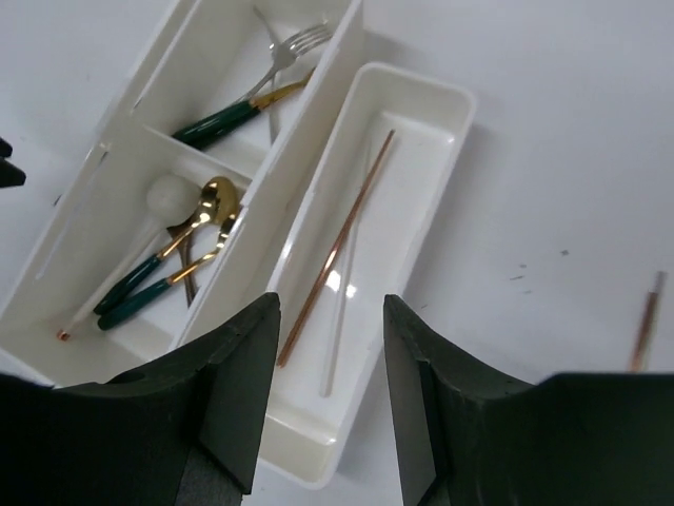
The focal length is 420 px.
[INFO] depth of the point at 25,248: 0.418 m
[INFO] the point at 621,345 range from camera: 0.328 m
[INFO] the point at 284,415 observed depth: 0.354 m
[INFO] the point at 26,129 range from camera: 0.438 m
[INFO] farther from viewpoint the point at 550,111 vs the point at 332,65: The point at 550,111
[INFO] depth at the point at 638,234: 0.337 m
